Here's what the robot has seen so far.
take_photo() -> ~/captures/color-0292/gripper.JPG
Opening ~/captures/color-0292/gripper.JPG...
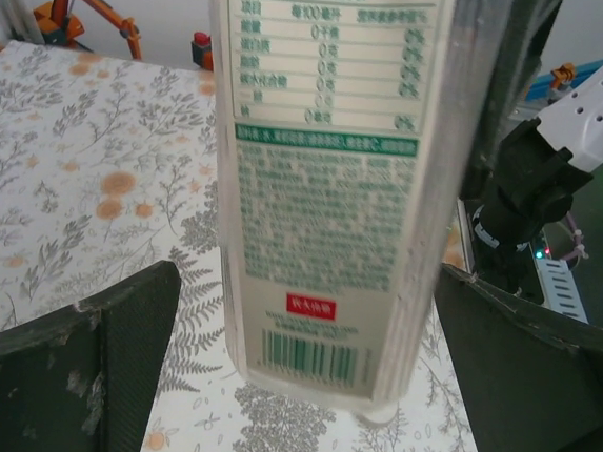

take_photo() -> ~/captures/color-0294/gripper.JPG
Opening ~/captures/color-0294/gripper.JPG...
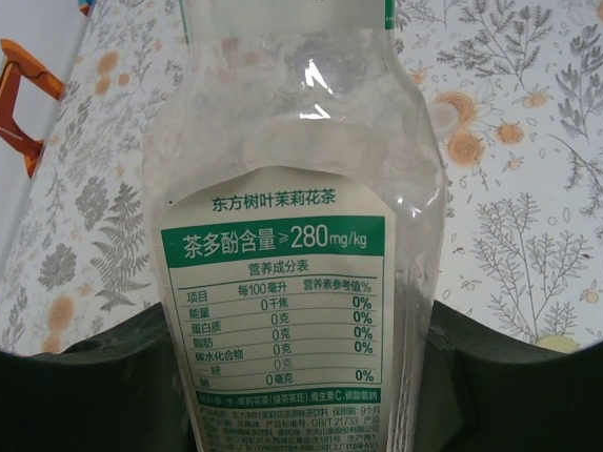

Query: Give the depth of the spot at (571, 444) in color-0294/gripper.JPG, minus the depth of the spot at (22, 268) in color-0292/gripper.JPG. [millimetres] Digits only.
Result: -371
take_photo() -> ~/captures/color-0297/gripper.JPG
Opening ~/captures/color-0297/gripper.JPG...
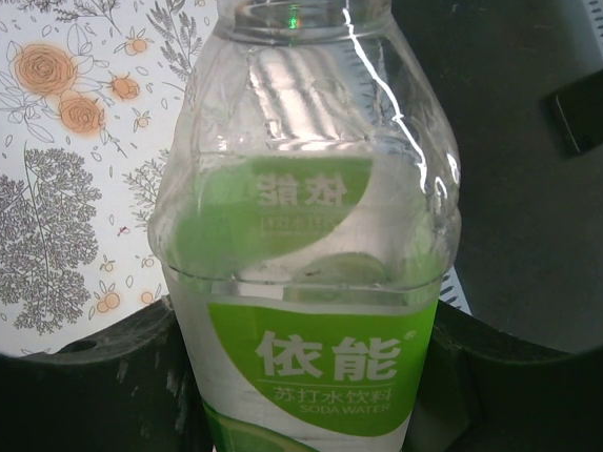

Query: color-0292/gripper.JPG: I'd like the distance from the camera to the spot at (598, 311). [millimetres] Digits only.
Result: 470
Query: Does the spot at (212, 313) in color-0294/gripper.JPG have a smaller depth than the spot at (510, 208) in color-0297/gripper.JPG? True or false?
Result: true
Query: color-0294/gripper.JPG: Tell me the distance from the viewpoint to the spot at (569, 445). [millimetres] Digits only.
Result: 46
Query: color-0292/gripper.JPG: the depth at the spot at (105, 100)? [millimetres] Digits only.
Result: 590
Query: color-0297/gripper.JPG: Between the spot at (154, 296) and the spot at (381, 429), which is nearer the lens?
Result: spot at (381, 429)
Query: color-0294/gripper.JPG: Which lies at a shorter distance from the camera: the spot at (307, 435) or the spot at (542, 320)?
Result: spot at (307, 435)
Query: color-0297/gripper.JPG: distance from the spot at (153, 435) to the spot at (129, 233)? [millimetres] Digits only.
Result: 258
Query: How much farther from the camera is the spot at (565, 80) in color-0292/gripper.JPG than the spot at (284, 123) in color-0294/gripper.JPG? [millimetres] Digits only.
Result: 608
